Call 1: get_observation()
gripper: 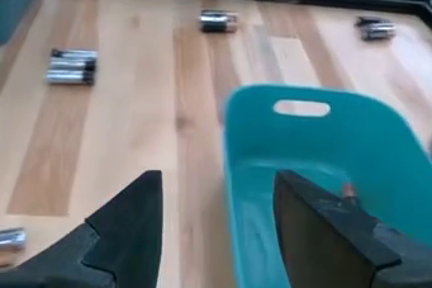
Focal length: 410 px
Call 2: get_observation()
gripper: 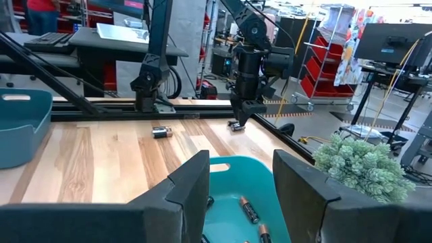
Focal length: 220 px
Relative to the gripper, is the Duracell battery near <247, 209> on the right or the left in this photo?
right
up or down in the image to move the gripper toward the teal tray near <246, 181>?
down
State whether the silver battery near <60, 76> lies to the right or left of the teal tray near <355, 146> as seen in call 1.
left
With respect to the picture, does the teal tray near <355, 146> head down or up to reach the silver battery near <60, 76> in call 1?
up
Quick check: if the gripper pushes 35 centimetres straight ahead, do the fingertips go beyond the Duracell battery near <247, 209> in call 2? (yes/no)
yes
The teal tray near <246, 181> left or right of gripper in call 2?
right
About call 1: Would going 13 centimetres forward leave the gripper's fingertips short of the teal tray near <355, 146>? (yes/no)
yes
